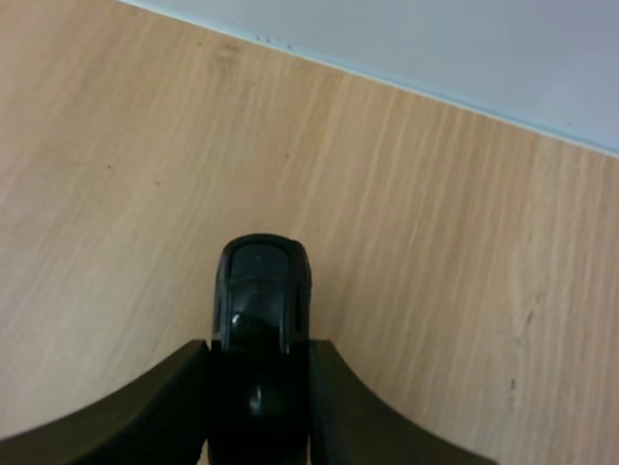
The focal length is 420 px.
which is nearer, the point at column 322, row 296 or the car at column 263, row 274
Tell me briefly.
Should be the car at column 263, row 274.
closest to cam between the point at column 608, row 184 and the point at column 229, row 301? Tell me briefly.
It looks like the point at column 229, row 301 is nearer.
what depth is the point at column 557, row 225 at
In centimeters, please. Tell me briefly.
Estimated at 15.0 cm.
From the camera's viewpoint, is the point at column 40, row 284 closer in than the point at column 19, row 105? True or false?
True.
How far does the camera sit from the point at column 135, row 381 in centimeters? Tell me briefly.
I'd estimate 8.7 cm.
